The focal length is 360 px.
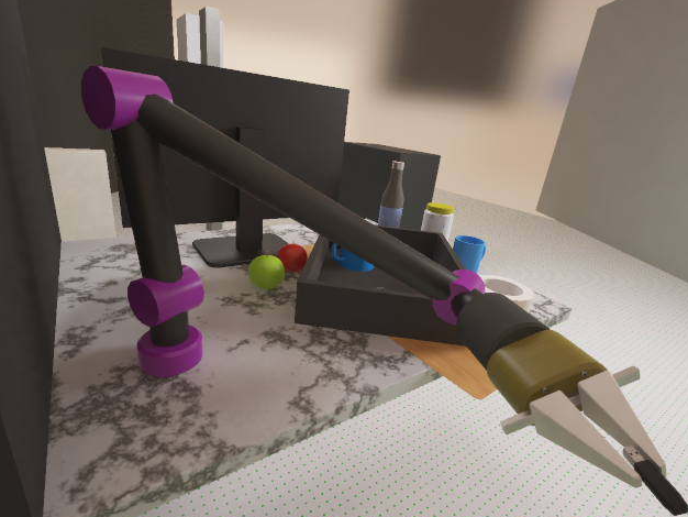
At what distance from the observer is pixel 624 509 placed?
100.2cm

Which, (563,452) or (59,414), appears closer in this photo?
(59,414)

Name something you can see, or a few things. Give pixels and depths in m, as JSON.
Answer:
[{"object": "bottle", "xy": [392, 198], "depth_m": 0.943}, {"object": "plug", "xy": [656, 482], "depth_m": 0.220}, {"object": "mug", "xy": [469, 251], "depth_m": 0.838}]

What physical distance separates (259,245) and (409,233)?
374mm

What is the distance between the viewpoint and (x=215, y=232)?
3.177 feet

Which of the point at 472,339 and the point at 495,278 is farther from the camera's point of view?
the point at 495,278

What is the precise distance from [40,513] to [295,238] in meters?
0.771

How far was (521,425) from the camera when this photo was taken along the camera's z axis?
0.961 feet

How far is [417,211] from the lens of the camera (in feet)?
7.424

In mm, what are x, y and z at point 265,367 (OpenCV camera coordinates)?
(-105, 146, 478)

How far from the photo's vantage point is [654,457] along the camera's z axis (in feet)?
0.760

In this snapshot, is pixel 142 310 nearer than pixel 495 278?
Yes

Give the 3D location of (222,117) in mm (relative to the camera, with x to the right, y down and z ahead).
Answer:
(-248, -287, 732)

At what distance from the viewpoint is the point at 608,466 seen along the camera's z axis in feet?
0.795

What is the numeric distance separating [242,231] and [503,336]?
622 mm

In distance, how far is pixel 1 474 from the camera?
0.231m

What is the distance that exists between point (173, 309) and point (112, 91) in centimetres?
23.1

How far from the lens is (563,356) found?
0.307 m
